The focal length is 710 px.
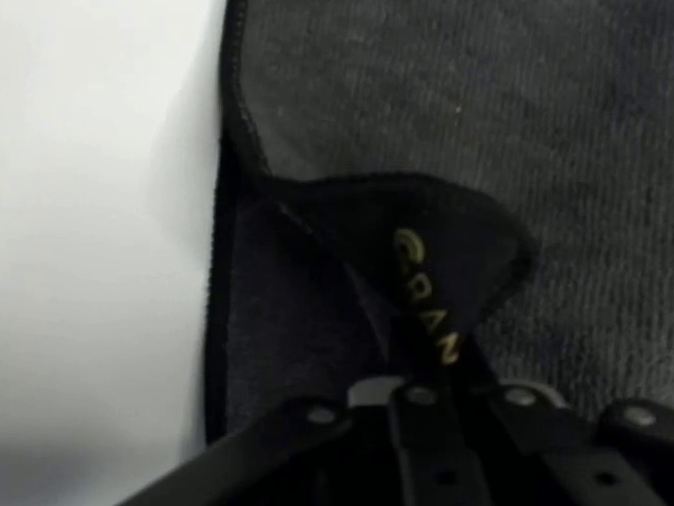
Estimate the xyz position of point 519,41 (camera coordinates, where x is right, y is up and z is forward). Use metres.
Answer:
(0.051, 0.059, 0.208)

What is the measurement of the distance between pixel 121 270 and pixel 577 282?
126 millimetres

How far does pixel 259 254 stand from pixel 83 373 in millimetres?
63

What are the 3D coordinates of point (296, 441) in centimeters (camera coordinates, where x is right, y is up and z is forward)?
(-0.6, -3.0, 11.1)

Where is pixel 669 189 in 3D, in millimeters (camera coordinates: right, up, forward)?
(85, 16, 190)

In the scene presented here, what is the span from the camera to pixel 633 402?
0.126 m

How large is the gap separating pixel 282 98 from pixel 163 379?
89 mm

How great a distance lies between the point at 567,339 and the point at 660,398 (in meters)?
0.026

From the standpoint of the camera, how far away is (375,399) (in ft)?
0.450

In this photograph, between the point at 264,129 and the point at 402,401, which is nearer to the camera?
the point at 402,401

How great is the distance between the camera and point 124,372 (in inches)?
8.13

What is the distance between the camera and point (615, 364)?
7.09 inches

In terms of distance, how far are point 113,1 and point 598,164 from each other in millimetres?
141

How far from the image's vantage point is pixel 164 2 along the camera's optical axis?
204 millimetres

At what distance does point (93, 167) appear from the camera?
20.3 cm

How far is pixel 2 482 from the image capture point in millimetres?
204

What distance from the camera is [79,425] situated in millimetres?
206

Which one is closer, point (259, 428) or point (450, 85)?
point (259, 428)

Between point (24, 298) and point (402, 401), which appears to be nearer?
point (402, 401)

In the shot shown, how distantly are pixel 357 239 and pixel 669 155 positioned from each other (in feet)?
0.299

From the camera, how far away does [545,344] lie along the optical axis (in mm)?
182
